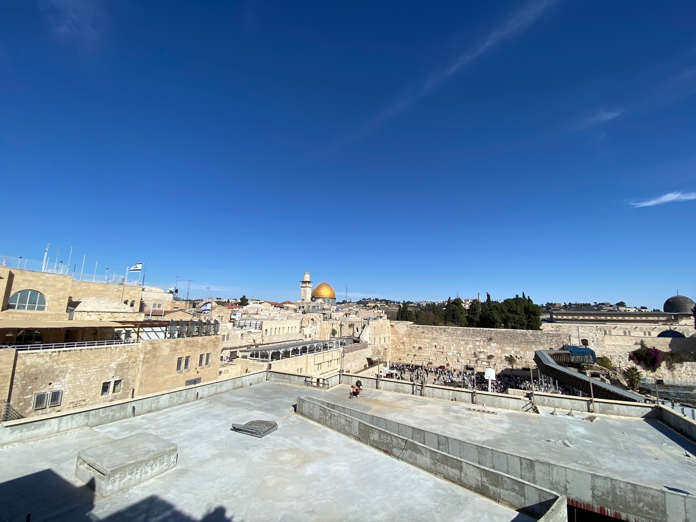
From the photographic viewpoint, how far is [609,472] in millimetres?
7785

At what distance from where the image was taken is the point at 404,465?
7234mm

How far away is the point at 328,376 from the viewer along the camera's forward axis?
688 inches

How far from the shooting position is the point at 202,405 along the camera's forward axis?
1150cm

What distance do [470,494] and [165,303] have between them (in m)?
47.7

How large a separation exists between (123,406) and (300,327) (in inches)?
1327

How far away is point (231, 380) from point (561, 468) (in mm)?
12275

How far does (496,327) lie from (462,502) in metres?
49.3

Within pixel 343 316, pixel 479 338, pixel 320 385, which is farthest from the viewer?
pixel 343 316

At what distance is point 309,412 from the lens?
10.3 m

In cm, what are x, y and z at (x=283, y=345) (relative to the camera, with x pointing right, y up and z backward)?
(-639, -839, -3139)

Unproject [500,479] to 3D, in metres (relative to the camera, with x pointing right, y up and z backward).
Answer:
(2.83, -4.06, -5.86)

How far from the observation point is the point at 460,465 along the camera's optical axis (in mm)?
6398

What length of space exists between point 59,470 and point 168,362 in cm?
1393

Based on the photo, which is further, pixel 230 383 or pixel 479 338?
pixel 479 338

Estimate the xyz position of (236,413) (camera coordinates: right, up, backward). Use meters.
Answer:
(-3.75, -5.15, -10.62)

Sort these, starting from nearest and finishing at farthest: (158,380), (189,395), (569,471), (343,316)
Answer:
(569,471) < (189,395) < (158,380) < (343,316)

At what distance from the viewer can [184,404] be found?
11500 mm

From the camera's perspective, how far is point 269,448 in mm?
7918

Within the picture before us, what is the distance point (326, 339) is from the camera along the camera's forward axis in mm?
43219

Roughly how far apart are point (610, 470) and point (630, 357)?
1587 inches

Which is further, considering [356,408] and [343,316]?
[343,316]

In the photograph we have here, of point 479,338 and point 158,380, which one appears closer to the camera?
point 158,380
